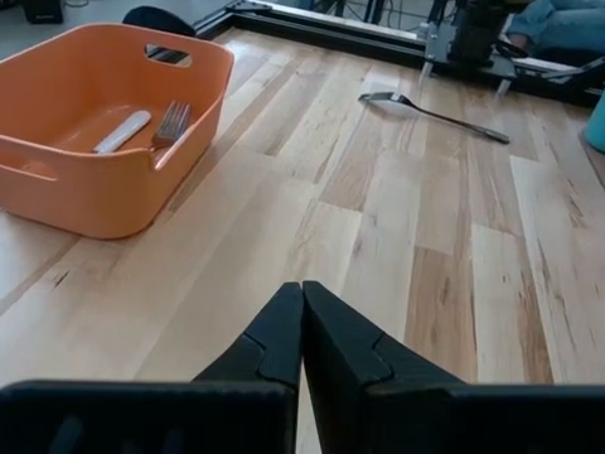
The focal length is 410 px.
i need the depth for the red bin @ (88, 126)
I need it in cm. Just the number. 36.5
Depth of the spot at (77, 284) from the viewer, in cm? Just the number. 24.1
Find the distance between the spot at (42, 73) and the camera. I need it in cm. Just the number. 31.0
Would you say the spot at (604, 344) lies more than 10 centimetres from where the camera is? yes
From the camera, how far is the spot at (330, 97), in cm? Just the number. 50.2
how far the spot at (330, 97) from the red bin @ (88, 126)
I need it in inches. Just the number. 10.9
